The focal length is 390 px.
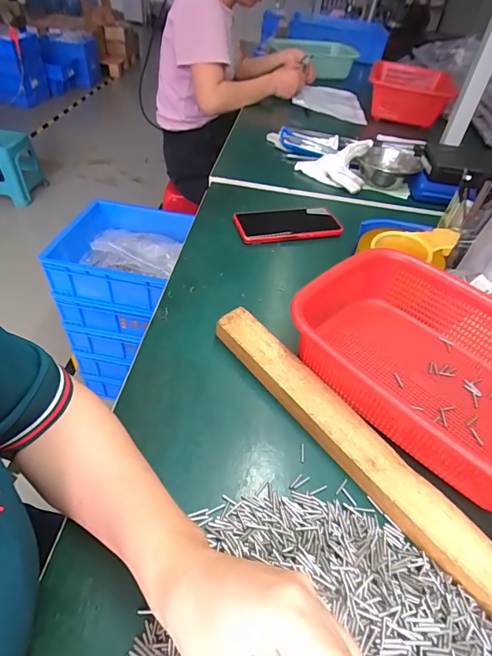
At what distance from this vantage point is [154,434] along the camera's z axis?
36.5cm

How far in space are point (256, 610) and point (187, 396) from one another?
0.237 m

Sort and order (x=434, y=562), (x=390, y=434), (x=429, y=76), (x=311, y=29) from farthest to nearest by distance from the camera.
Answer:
(x=311, y=29) → (x=429, y=76) → (x=390, y=434) → (x=434, y=562)

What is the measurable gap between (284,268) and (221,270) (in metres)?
0.094

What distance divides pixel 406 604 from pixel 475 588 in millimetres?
57

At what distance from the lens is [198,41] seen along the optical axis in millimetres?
923

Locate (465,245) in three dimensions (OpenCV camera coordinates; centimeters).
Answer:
(30.9, -11.6, 54.7)

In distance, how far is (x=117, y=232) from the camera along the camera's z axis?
1064 millimetres

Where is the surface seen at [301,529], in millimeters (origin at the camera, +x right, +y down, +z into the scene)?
(44, 159, 309)

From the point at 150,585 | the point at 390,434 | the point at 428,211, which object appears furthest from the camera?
the point at 428,211

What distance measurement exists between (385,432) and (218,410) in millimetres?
163

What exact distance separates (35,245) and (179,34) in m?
1.466

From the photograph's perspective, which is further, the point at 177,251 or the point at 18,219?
the point at 18,219

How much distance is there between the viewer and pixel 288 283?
21.11 inches

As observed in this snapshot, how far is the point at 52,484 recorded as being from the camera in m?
0.287

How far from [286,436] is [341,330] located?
0.525ft

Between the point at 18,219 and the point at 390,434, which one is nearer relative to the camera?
the point at 390,434

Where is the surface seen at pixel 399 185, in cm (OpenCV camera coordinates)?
(29.3, -27.1, 74.2)

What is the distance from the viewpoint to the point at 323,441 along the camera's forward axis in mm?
357

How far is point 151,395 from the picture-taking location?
0.391 metres

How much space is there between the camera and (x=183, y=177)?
1172 millimetres

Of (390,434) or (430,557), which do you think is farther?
(390,434)

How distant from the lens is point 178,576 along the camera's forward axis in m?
0.206
